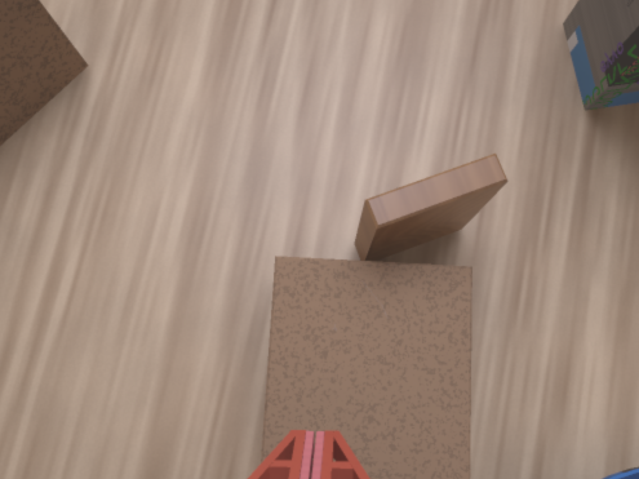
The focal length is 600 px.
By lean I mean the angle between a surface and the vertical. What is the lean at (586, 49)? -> 0 degrees
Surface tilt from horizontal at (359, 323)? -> 0 degrees
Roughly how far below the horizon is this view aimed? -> 77 degrees
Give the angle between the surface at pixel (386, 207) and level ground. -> 0 degrees
